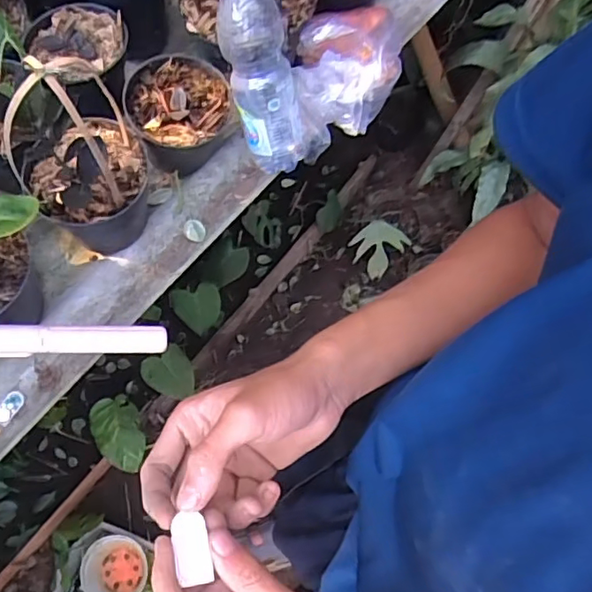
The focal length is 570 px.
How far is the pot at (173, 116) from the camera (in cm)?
66.5
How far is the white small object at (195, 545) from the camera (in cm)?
30.1
